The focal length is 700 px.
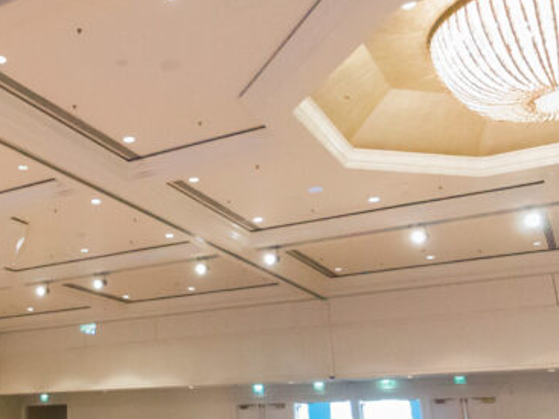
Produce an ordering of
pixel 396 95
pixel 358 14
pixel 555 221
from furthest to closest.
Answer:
pixel 555 221 > pixel 396 95 > pixel 358 14

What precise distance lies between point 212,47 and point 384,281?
1047 cm

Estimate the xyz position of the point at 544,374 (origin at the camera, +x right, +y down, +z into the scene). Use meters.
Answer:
(5.30, 3.52, 16.61)

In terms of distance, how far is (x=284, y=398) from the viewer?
18.5 meters

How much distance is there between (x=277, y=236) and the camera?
12.2m

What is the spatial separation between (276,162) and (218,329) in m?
9.68

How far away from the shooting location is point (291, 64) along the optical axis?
6.53 m

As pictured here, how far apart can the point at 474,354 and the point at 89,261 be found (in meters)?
8.07

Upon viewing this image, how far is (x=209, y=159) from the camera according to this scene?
8.46m

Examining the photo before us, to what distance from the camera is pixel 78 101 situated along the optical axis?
6.96 m

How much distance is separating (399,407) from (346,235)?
7.42m

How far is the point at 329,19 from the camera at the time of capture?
19.5 ft

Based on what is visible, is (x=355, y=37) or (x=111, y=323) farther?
(x=111, y=323)

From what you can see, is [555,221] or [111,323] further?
[111,323]

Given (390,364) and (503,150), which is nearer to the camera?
(503,150)

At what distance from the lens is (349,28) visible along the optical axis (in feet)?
19.7

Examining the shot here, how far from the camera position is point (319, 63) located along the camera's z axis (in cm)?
650

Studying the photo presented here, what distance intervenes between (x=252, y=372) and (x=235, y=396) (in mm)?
1939

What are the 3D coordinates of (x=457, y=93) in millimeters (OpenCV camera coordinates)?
(1514, -1036, 7121)

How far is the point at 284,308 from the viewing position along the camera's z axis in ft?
56.8

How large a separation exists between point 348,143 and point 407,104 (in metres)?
0.81

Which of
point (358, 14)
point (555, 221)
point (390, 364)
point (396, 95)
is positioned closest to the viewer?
point (358, 14)

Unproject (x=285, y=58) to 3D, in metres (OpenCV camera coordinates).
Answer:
(0.00, -1.32, 6.51)
